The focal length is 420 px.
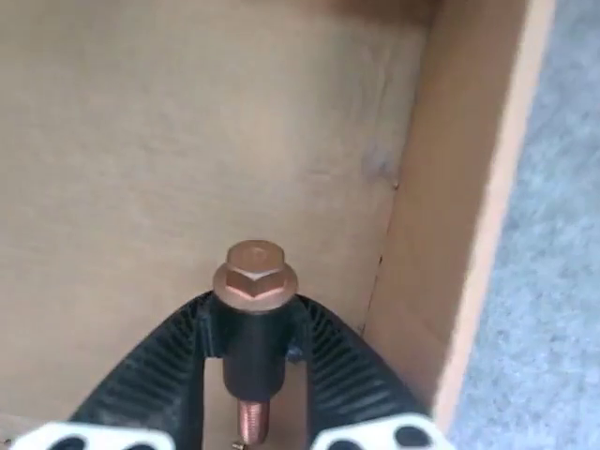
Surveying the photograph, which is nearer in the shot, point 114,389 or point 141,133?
point 114,389

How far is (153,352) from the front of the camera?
0.313 ft

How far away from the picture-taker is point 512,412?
0.15 m

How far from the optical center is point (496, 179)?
0.279 ft

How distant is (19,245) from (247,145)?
94 mm

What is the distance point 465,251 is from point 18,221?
15.6 centimetres

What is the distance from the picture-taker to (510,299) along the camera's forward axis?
5.96 inches

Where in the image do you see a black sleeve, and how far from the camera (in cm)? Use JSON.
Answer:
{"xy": [254, 349], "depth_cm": 11.0}

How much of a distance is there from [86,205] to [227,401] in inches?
3.51

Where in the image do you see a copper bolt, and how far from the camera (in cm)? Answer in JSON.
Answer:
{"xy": [256, 271], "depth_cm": 10.2}

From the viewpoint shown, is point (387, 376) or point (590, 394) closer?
point (387, 376)

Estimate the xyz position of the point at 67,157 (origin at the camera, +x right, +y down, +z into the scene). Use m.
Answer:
(-0.083, -0.022, 0.158)

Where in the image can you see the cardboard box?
[451, 187]

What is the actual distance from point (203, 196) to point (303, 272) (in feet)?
0.15

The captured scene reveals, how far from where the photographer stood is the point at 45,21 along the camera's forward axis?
0.15 m

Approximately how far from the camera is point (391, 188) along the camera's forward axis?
0.495 feet

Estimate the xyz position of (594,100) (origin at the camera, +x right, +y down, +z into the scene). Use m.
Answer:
(0.104, -0.040, 0.146)

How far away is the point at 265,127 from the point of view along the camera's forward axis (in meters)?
0.15

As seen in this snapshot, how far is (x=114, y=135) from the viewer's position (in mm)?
157
